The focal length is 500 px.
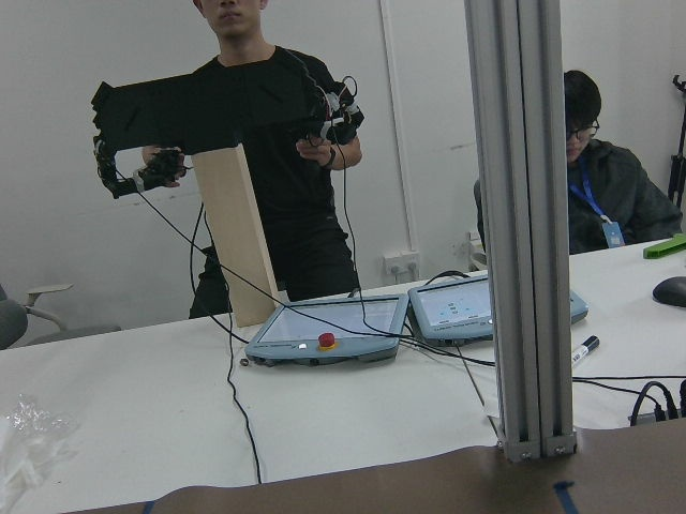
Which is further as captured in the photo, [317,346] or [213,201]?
[213,201]

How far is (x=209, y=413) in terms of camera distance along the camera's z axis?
699 mm

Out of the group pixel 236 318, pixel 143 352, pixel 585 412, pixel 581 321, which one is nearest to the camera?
pixel 585 412

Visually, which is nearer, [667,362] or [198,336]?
[667,362]

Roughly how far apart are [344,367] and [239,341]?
0.808 ft

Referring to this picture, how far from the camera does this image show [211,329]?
94.3 cm

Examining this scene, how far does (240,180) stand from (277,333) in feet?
0.98

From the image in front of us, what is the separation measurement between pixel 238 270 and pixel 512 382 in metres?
0.68

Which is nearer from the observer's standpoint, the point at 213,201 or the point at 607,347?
the point at 607,347

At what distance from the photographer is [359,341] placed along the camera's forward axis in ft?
2.73

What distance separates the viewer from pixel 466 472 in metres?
0.44

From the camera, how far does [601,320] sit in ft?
2.64

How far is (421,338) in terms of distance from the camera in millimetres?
817

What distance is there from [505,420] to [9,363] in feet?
3.00

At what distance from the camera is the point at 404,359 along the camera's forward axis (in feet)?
2.53

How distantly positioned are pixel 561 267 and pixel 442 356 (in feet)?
1.34

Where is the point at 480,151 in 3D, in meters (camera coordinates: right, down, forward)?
(0.099, -0.078, 0.360)

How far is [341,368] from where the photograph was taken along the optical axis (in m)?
0.77

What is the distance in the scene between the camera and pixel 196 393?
0.77 metres

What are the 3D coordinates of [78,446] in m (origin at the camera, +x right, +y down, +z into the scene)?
(-0.359, 0.252, 0.673)

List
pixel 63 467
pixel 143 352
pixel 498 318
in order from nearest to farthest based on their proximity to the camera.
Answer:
pixel 498 318 → pixel 63 467 → pixel 143 352

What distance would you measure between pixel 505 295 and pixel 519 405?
0.10 metres

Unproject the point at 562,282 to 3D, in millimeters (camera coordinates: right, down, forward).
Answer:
(168, 17, 383)
